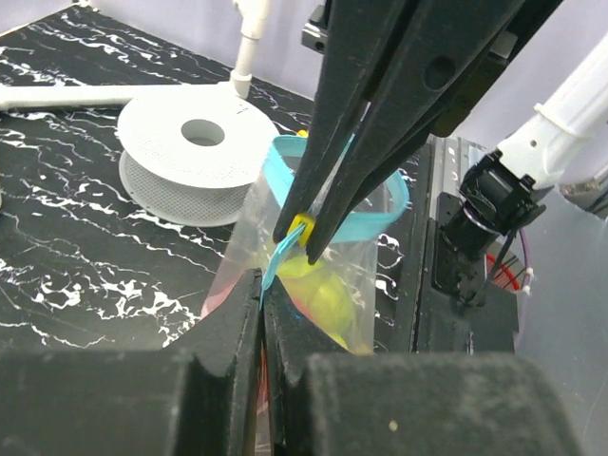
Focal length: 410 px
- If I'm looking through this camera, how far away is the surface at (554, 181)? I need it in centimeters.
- Somewhere near 47.3 cm.
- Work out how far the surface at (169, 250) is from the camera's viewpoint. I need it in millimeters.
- Its depth is about 447 mm.
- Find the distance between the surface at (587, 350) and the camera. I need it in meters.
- Depth: 0.542 m.
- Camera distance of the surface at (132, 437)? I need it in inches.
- Its depth is about 1.1 in.
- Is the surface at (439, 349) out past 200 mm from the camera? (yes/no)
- Yes
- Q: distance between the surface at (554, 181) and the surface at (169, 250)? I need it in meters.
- It's about 0.431 m.
